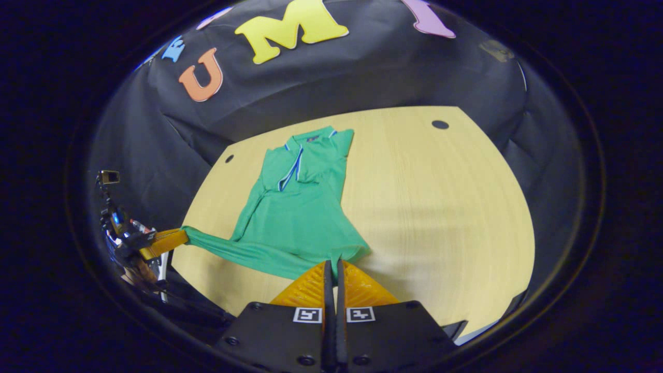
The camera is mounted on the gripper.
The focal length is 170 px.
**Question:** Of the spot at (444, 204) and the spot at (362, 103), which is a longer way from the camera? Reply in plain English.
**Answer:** The spot at (362, 103) is the more distant one.

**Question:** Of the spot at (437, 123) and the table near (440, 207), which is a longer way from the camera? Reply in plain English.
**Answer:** The spot at (437, 123) is the more distant one.

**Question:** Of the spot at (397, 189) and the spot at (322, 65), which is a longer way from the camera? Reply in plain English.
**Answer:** The spot at (322, 65) is the more distant one.

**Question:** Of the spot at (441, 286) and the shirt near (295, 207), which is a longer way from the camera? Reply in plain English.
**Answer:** The shirt near (295, 207) is the more distant one.

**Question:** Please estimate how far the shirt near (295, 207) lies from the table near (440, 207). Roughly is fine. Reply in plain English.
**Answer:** Best guess: 11 in.

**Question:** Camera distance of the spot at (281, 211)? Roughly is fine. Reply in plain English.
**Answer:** The depth is 14 in.

